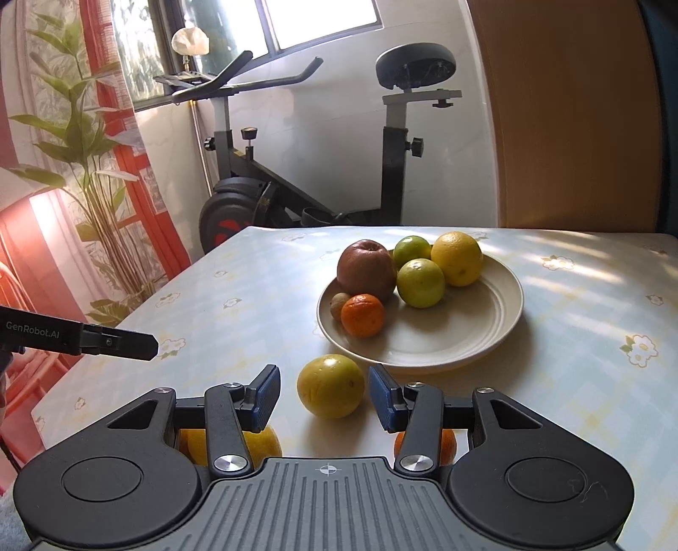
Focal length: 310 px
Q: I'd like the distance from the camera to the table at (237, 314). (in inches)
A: It's 15.0 inches away.
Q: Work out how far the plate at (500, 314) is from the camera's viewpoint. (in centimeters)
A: Around 25.0 centimeters.
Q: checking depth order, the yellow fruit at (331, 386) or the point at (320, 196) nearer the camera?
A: The nearer one is the yellow fruit at (331, 386).
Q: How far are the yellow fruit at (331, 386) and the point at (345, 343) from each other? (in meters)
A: Close to 0.081 meters.
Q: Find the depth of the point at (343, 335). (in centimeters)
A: 28.9 centimeters or so.
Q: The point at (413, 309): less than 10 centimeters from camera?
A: no
